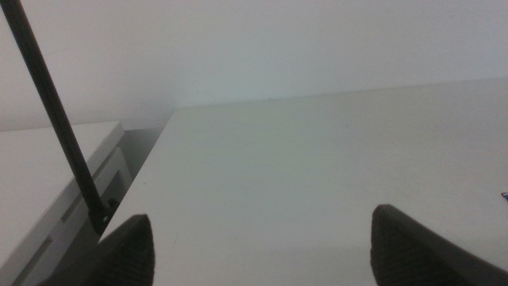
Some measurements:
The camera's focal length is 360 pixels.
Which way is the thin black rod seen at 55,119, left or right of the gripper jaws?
Looks like left.

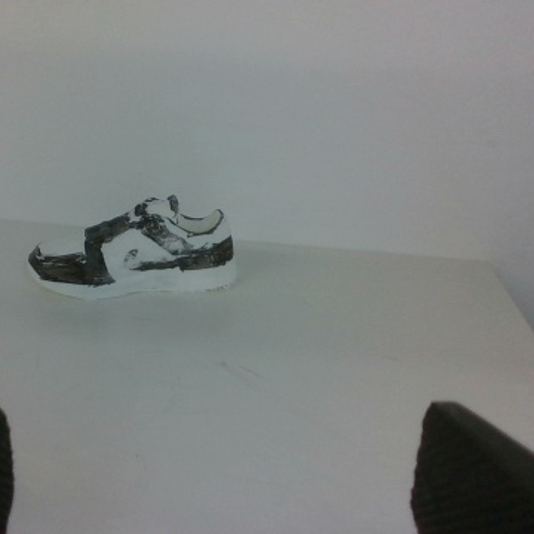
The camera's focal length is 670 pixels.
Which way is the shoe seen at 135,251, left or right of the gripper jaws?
Looks like left.

